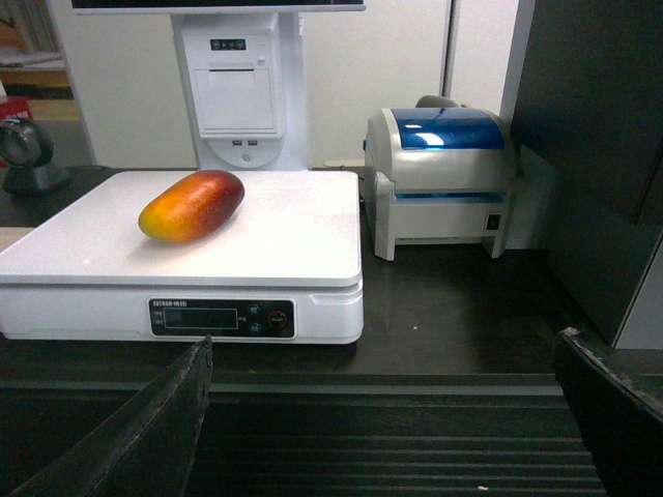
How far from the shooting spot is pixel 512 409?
40.5 cm

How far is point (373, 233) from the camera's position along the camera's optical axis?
0.579 metres

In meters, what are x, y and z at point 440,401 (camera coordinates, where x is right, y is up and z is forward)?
(0.096, -0.138, 0.404)

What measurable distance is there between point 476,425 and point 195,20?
59.4 centimetres

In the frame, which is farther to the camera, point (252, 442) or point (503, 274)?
point (503, 274)

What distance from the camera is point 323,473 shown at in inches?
17.38

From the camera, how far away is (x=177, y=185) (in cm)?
41.2

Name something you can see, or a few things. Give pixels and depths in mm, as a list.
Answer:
- blue translucent lid (448, 135): 500 mm

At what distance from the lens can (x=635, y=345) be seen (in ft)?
1.334

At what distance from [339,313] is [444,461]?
199 millimetres

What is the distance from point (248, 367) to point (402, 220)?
0.852ft

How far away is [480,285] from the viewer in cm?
51.3

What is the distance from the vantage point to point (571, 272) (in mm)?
489

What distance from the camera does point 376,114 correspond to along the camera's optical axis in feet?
1.902

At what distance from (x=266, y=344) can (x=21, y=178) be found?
0.655 metres

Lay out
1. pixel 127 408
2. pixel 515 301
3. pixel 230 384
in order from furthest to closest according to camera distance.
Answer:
pixel 515 301
pixel 230 384
pixel 127 408

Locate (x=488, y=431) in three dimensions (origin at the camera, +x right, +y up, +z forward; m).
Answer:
(0.146, -0.172, 0.416)
